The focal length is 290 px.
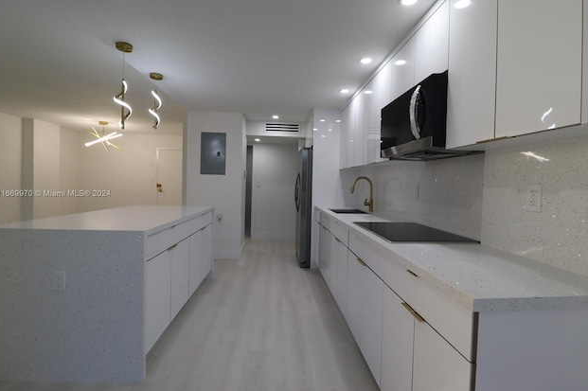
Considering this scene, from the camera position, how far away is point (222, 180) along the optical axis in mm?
4567

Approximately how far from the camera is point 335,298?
273cm

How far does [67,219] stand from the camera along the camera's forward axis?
203cm

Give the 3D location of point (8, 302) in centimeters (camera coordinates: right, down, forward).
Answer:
(-167, 63, 167)

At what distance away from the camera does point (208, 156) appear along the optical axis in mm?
4529

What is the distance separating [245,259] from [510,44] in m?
4.11

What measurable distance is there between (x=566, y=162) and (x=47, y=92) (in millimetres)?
5369

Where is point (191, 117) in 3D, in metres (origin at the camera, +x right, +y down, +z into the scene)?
(-1.62, -1.23, 4.51)

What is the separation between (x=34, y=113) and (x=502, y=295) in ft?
23.2

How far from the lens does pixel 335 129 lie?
13.4 feet

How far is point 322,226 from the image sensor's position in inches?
142

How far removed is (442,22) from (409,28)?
1.47ft

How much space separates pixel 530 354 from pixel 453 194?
3.74 feet

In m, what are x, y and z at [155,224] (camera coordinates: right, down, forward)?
(-0.91, 0.19, 1.87)

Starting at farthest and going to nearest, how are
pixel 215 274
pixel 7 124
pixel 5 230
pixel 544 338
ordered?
pixel 7 124
pixel 215 274
pixel 5 230
pixel 544 338

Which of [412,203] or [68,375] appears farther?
[412,203]

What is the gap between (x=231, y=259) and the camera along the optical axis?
4512mm

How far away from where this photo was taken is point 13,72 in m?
3.13

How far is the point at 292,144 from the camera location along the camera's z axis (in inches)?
252

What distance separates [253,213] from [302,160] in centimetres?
250

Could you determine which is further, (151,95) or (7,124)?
(7,124)

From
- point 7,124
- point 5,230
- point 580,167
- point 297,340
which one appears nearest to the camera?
point 580,167

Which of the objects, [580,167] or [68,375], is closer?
[580,167]
